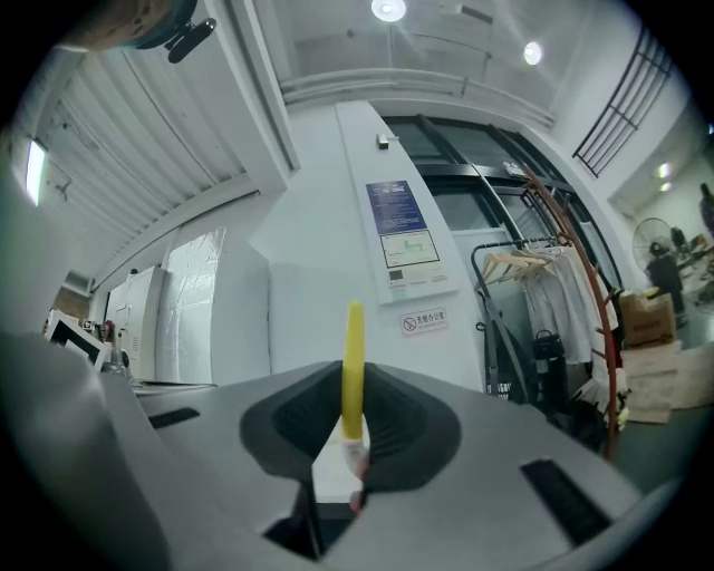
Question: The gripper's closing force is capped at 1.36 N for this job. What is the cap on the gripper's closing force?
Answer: 1.36 N

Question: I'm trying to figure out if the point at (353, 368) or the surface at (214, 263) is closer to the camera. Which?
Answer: the point at (353, 368)

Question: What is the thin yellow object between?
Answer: The two dark gripper fingers

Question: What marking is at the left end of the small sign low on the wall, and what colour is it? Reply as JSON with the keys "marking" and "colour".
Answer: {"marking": "no-smoking symbol", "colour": "red"}

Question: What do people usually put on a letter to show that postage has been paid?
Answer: A stamp

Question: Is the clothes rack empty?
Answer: No, there are hangers and pale clothes on it.

